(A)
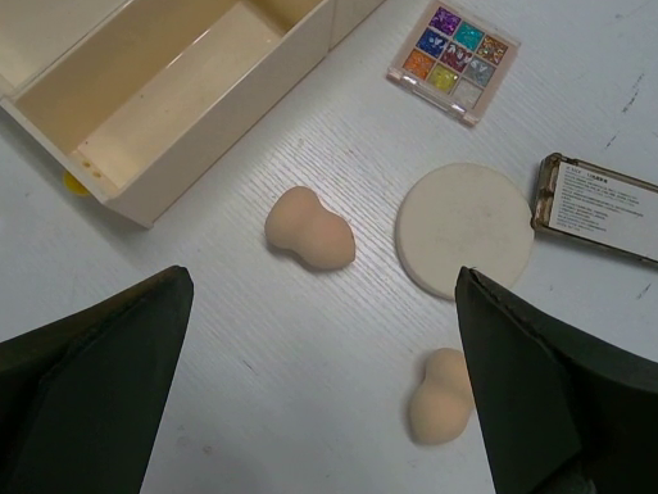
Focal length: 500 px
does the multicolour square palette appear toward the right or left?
right
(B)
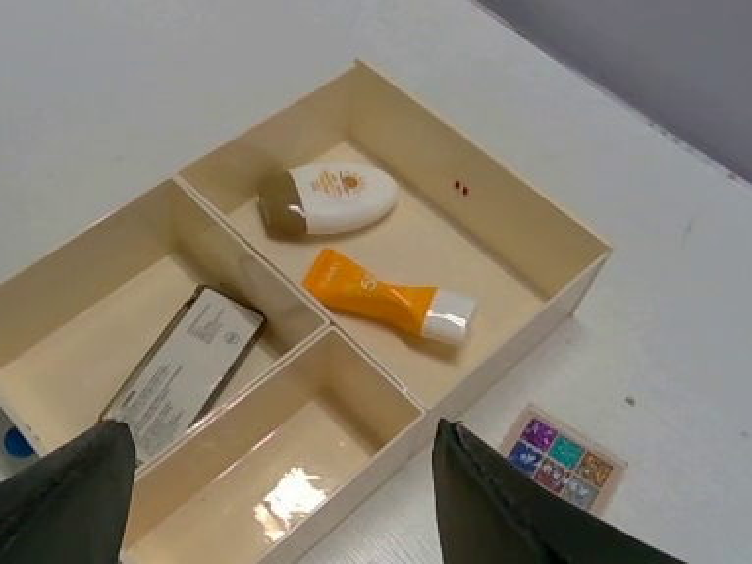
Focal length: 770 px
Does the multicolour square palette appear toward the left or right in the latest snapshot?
right
